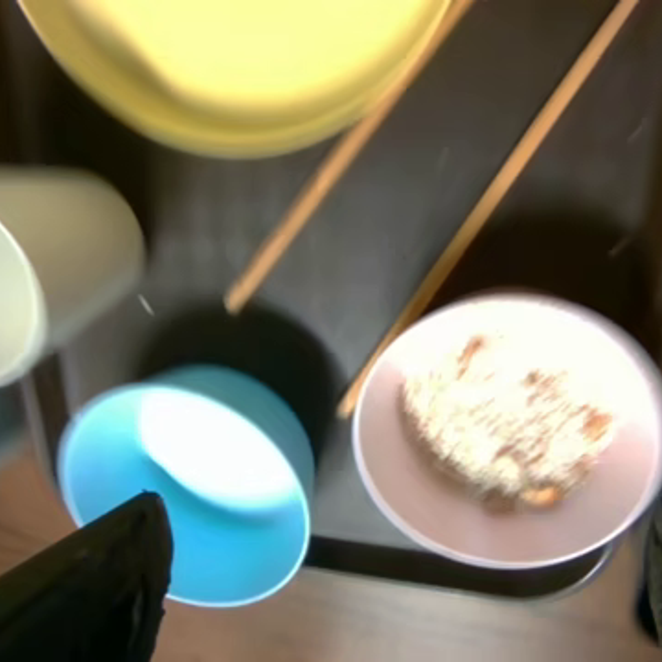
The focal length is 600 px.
[INFO] TCP correction for the wooden chopstick at pixel <600, 43>: right 2.8 inches; up 3.0 inches
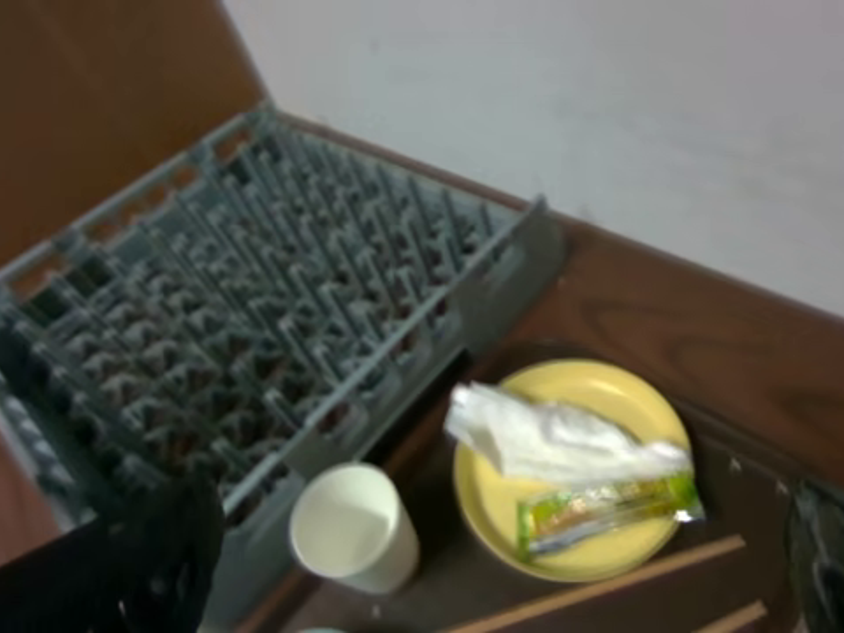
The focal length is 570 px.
[INFO] TCP correction for the wooden chopstick at pixel <730, 544>: right 6.5 inches; down 9.7 inches
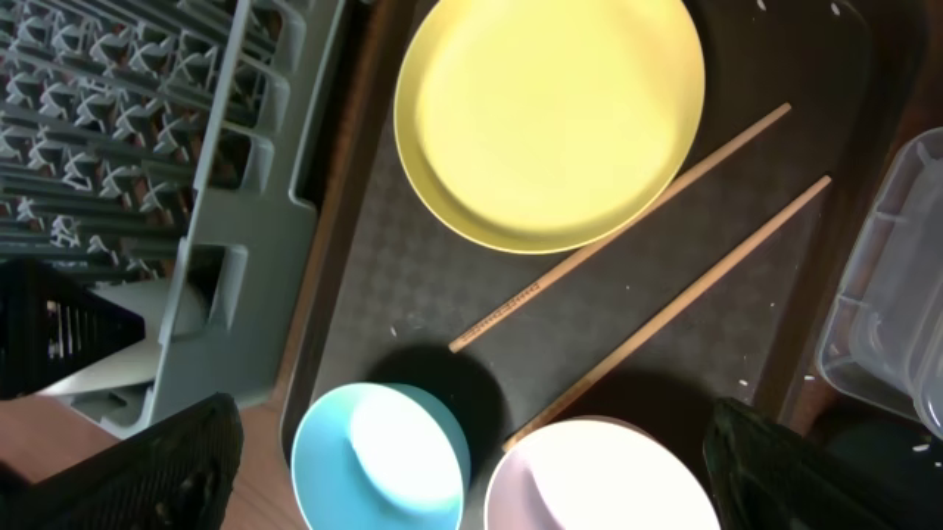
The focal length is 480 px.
[INFO] TCP correction for the blue bowl at pixel <380, 461>: left 2.4 inches; down 7.7 inches
